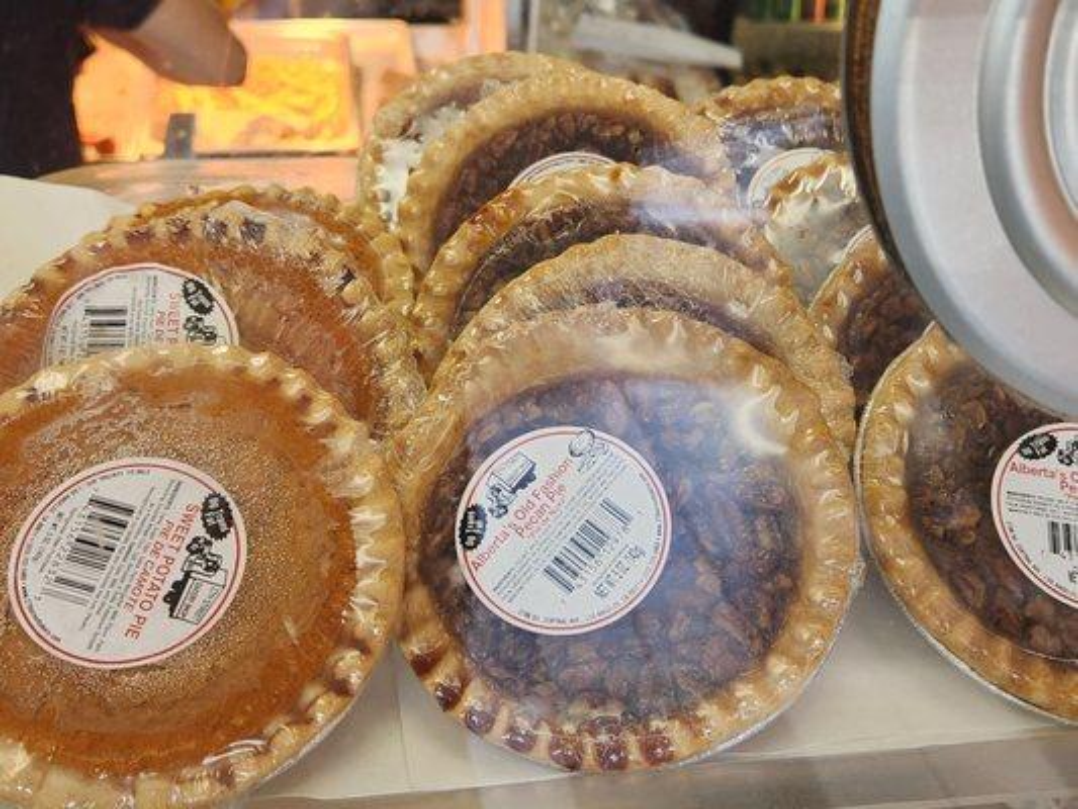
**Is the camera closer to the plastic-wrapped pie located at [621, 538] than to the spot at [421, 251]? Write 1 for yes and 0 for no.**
1

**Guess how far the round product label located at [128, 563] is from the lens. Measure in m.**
0.81 m

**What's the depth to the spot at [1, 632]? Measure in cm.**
79 cm

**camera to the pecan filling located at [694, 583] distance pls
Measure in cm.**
83 cm

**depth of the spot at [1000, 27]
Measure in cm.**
60 cm

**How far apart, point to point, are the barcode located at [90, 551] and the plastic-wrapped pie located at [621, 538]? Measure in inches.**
9 in

